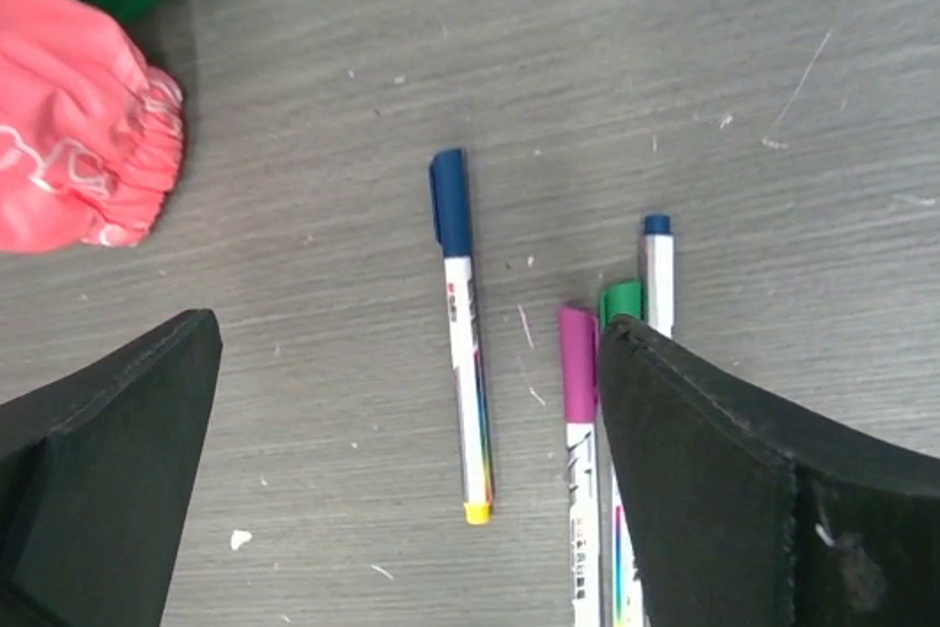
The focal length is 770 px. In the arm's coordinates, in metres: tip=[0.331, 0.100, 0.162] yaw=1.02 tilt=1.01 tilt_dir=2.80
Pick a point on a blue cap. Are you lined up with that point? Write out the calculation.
Blue cap: pixel (450, 165)
Where the gripper would land, going straight down: (531, 324)
Error right in the picture ≈ -0.028 m
Error up in the picture ≈ 0.060 m
Picture right, in the arm's axes = (cos(yaw), sin(yaw)) = (cos(1.02), sin(1.02)) = (0.523, 0.852)
Picture up, in the arm's axes = (-sin(yaw), cos(yaw)) = (-0.852, 0.523)
Move = error right · picture right + error up · picture up = -0.028 · (0.523, 0.852) + 0.060 · (-0.852, 0.523) = (-0.066, 0.008) m
New position = tip + move = (0.331, 0.100) + (-0.066, 0.008) = (0.265, 0.108) m
Length of the move = √((-0.066)² + 0.008²) = 0.066 m
Lined up (within 0.02 m)? 0.066 ≥ 0.02, so no
